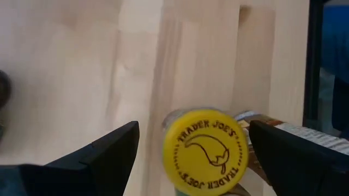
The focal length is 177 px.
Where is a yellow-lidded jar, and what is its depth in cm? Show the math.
Position in the image: (205, 152)
Endpoints: (162, 152), (247, 152)
Span in the image = 247 - 162 = 85 px
Real span ≈ 4.6 cm
Distance from the camera = focal length * real span / span in the image = 177 * 4.6 / 85 = 9.6 cm
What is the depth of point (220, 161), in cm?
9.4
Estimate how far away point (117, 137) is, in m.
0.08
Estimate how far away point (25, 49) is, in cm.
19.0
